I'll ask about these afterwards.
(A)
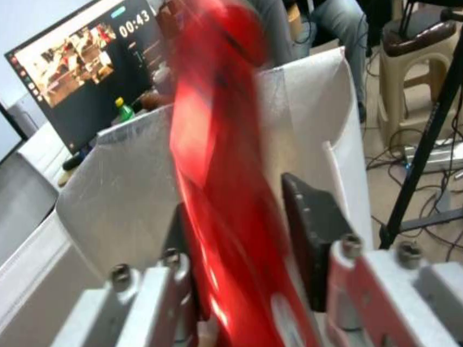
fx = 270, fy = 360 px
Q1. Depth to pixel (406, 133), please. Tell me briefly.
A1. 1459 millimeters or so.

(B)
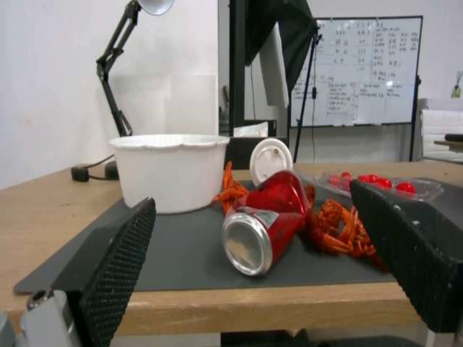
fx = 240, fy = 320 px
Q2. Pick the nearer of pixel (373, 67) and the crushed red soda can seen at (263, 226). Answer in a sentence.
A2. Pretty sure it's the crushed red soda can seen at (263, 226).

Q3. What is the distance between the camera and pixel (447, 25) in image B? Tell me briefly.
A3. Depth: 2515 millimeters.

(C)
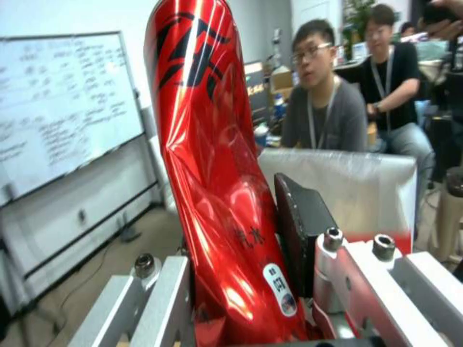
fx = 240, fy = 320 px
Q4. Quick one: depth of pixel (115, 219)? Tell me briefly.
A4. Somewhere near 2723 millimeters.

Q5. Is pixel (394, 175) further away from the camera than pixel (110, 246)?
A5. no

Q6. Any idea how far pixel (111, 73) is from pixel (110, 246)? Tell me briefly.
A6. About 1436 millimeters, straight-line.

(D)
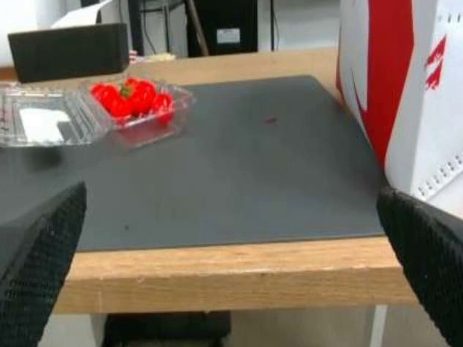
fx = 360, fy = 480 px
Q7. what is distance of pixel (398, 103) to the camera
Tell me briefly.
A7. About 254 millimeters from the camera.

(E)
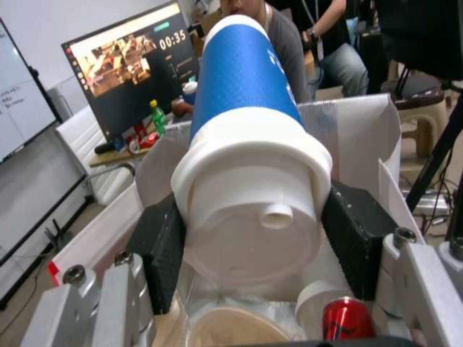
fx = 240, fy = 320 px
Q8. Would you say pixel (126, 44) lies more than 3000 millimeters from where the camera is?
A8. no

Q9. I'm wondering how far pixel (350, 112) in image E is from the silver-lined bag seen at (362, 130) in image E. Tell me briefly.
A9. The distance is about 19 millimeters.

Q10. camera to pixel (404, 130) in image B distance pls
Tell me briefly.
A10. I'd say 2808 millimeters.

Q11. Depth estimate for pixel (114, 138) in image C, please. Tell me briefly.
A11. Maybe 2463 millimeters.

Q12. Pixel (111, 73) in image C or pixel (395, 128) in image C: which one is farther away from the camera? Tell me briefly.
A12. I think pixel (111, 73) in image C.

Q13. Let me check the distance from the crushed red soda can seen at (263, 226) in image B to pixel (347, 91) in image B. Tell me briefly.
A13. My estimate is 2801 millimeters.

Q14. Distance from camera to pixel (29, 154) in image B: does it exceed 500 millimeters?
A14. yes

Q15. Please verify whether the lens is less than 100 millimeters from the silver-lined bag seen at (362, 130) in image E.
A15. no

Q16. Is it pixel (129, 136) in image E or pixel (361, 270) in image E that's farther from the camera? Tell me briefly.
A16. The more distant is pixel (129, 136) in image E.

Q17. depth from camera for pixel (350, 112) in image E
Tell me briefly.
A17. 259 millimeters.

